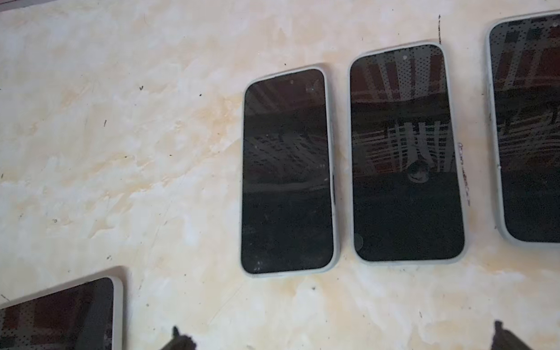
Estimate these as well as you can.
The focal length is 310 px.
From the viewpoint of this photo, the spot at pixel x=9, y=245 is thirty-four centimetres away.
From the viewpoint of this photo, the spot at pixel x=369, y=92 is twenty-two centimetres away.
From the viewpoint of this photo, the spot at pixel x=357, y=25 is twenty-five centimetres away.
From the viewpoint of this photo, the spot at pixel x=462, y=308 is sixteen centimetres away.
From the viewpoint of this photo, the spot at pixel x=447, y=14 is twenty-two centimetres away.
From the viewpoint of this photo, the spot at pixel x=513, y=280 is sixteen centimetres away.
